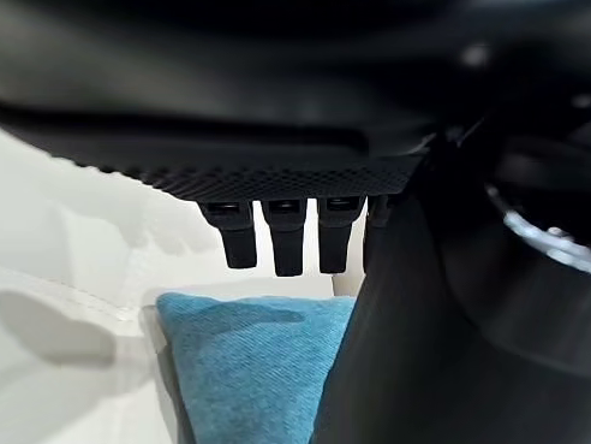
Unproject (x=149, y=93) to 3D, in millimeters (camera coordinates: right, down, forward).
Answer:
(-24, -21, 61)

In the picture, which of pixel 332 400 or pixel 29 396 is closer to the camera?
pixel 332 400

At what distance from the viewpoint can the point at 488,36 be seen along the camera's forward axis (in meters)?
0.052

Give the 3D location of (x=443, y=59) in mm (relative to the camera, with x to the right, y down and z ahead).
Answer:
(22, -24, 55)

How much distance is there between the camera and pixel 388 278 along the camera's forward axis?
0.251ft

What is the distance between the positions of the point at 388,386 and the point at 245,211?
2.56 inches

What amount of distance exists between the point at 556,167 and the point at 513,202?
0.034ft

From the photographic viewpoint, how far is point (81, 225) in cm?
20.4

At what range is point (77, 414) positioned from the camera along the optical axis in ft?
0.569

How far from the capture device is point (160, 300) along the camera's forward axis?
0.753 ft

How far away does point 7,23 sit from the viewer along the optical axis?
0.052 metres

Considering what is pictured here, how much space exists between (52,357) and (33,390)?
0.58 inches

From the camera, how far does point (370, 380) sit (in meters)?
0.082

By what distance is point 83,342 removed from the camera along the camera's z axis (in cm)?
18.7

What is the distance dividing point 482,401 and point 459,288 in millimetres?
22

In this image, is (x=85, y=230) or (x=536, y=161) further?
(x=85, y=230)

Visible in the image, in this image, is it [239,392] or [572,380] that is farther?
[239,392]
